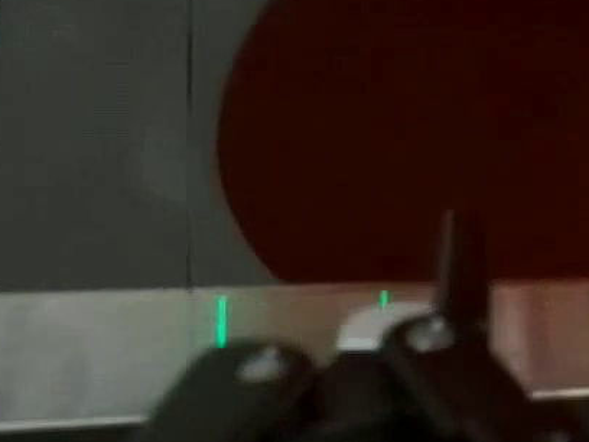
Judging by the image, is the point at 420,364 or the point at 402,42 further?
the point at 402,42

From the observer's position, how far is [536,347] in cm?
28.3

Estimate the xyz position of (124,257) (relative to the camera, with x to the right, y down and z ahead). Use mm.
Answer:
(-46, 10, 312)

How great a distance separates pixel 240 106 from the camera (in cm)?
36.2

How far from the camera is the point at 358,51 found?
38.6 centimetres

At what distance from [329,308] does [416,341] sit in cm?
17.1

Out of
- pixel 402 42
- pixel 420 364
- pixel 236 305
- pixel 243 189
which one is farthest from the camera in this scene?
pixel 402 42

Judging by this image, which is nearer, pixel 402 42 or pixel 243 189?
pixel 243 189

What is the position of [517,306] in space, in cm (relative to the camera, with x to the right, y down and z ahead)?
(6.2, 2.4, 29.2)

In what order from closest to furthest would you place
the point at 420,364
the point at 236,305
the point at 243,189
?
the point at 420,364, the point at 236,305, the point at 243,189

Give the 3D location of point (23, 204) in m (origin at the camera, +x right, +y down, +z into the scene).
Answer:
(-0.077, -0.005, 0.328)

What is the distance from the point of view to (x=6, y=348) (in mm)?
283

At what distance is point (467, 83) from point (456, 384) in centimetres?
27.6

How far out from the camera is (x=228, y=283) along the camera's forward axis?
305 mm

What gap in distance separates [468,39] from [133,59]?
122mm

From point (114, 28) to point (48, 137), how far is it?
0.061 meters

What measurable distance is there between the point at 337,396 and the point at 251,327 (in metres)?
0.167

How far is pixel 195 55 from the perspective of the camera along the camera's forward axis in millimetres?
381

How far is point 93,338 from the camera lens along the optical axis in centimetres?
28.4

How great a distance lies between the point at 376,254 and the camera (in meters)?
0.314

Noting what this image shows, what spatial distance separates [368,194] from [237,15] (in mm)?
105

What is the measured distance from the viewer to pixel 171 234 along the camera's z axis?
31.9 cm

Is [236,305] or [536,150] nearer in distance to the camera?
[236,305]
